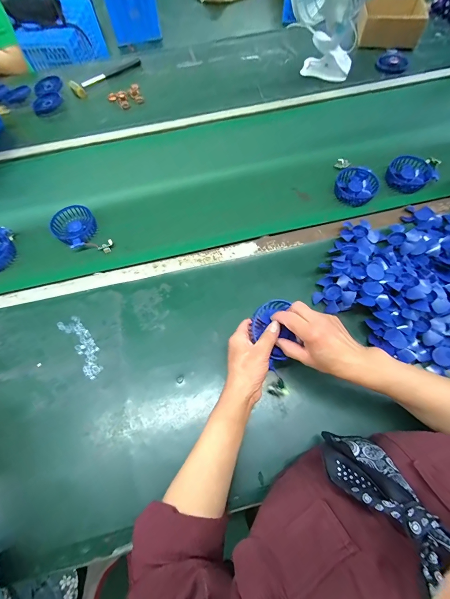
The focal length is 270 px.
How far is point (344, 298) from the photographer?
48.2 centimetres

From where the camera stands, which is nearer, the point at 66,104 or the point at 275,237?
the point at 275,237

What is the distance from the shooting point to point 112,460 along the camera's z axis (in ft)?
1.328

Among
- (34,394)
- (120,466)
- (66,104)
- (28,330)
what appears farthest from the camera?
(66,104)

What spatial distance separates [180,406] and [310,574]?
0.266 m

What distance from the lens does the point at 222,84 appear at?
2.740ft

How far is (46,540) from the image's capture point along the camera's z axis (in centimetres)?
36.2

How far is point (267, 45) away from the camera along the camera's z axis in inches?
36.44

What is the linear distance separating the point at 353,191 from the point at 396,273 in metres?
0.232

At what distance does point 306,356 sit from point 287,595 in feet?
0.777

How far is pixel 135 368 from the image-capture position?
0.462 metres

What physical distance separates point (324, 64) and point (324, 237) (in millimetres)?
616

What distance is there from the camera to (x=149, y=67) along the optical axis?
2.869 feet

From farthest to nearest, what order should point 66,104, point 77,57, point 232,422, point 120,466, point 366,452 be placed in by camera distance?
point 77,57, point 66,104, point 120,466, point 232,422, point 366,452

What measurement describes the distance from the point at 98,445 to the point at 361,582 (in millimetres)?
364

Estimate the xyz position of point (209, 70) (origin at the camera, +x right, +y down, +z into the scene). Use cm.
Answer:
(-4.8, -71.4, 86.1)

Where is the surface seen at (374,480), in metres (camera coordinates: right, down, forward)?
(0.143, 0.173, 0.260)

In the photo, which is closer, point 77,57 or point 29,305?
point 29,305

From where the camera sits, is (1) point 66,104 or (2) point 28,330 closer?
(2) point 28,330

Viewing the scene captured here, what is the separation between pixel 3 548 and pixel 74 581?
0.195 metres

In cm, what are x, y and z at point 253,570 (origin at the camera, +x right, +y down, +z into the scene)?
(2.4, 23.2, 23.1)

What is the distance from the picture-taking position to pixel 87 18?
4.302 feet

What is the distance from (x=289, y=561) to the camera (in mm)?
229
